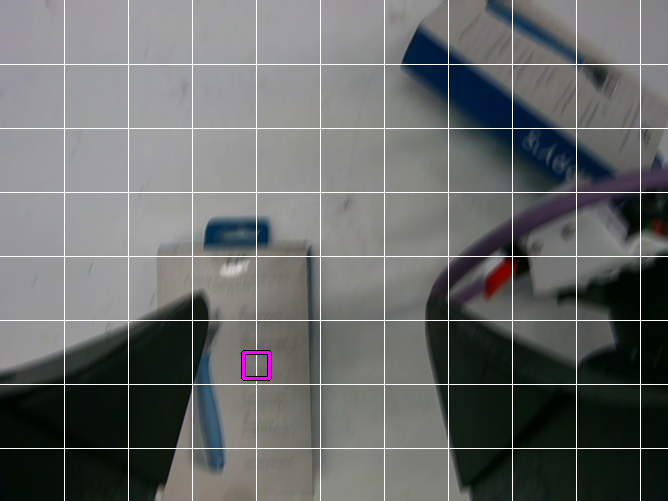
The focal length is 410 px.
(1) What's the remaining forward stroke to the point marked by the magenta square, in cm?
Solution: 4.6
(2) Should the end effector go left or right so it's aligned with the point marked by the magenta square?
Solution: left
